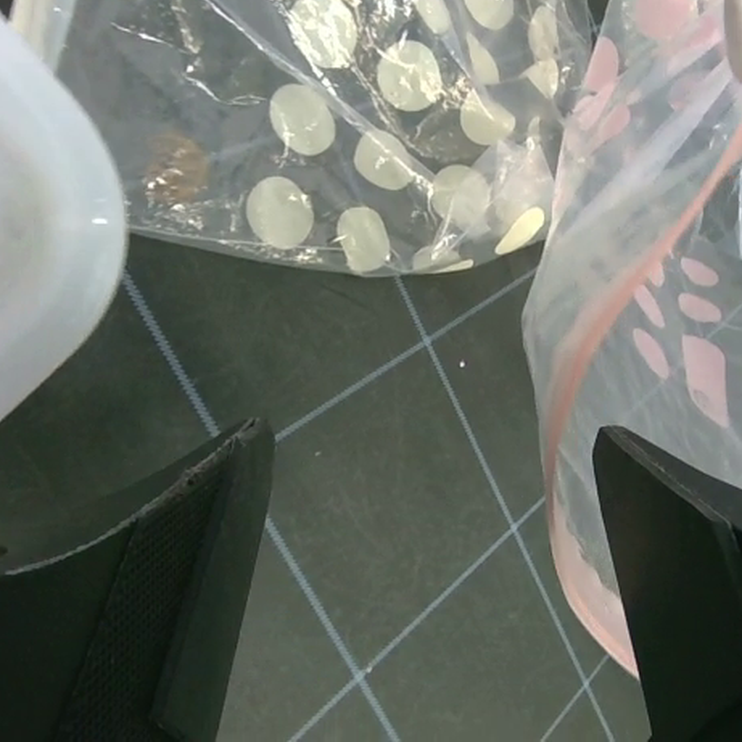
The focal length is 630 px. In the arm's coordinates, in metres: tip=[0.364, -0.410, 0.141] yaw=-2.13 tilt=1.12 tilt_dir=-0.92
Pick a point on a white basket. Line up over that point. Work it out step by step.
White basket: pixel (29, 234)
Going straight down, the gripper lands at: (254, 437)
Error right in the image ≈ -0.082 m
Error up in the image ≈ 0.040 m
Image right, in the arm's axes = (cos(yaw), sin(yaw)) = (cos(-2.13), sin(-2.13)) = (-0.531, -0.848)
Image up, in the arm's axes = (-sin(yaw), cos(yaw)) = (0.848, -0.531)
Move = error right · image right + error up · image up = -0.082 · (-0.531, -0.848) + 0.040 · (0.848, -0.531) = (0.077, 0.048) m
Target = tip + move = (0.364, -0.410) + (0.077, 0.048) = (0.441, -0.362) m
Length of the move = √(0.077² + 0.048²) = 0.091 m
Lined up to begin with (within 0.02 m)? 0.091 ≥ 0.02, so no
